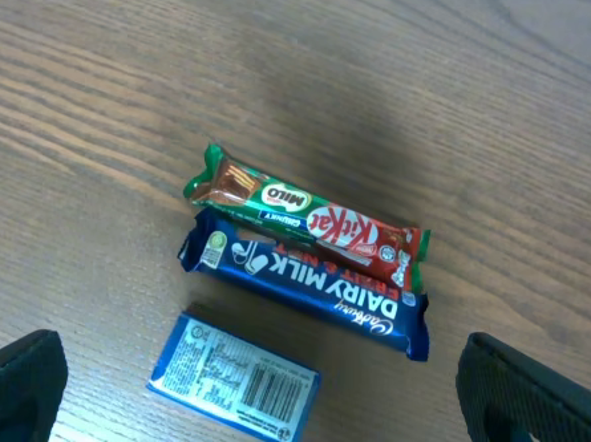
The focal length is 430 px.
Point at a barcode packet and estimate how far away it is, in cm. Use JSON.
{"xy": [226, 377], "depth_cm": 20.4}
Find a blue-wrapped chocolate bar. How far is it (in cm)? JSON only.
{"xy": [351, 300], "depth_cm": 22.9}
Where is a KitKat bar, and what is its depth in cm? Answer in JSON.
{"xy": [380, 248], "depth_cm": 23.7}
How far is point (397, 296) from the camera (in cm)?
23.5
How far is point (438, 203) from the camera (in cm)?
27.4
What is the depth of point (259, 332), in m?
0.234
